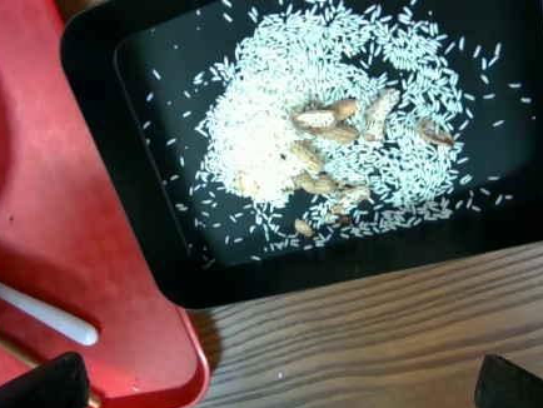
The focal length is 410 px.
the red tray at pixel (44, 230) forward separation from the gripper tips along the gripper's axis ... 20.5 cm.
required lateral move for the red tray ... Left.
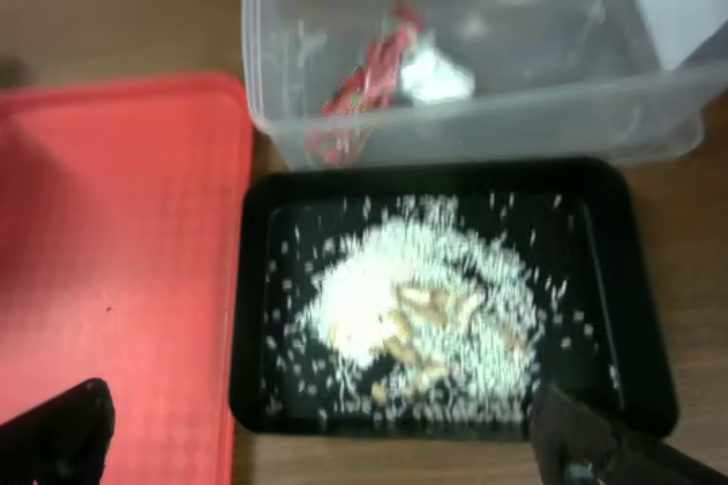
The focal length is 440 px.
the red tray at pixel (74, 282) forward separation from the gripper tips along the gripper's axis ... 24.6 cm.
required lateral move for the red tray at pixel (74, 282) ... Left.
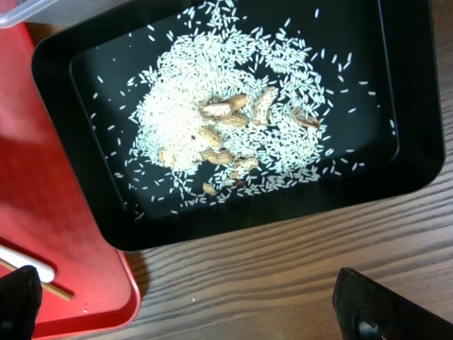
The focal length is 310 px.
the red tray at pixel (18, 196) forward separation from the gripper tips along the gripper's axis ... 20.4 cm.
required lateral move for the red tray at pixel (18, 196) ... Left.
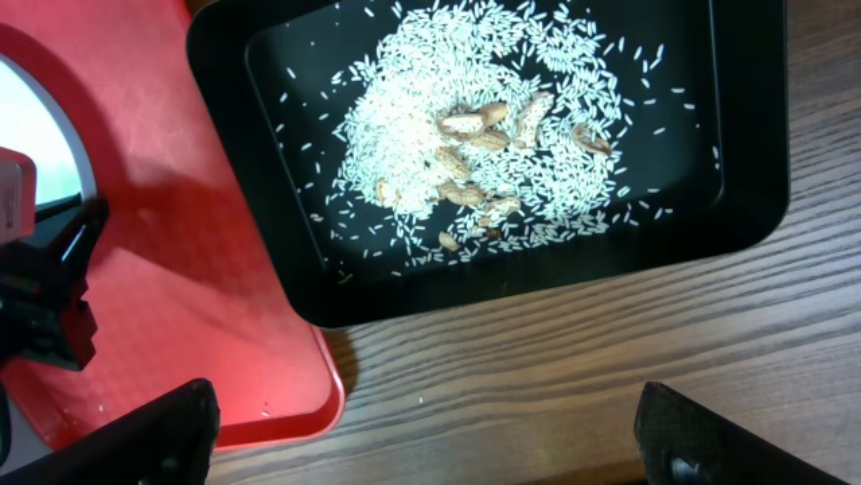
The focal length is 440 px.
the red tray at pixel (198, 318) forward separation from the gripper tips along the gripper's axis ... 19.9 cm.
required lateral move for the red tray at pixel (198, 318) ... Left.
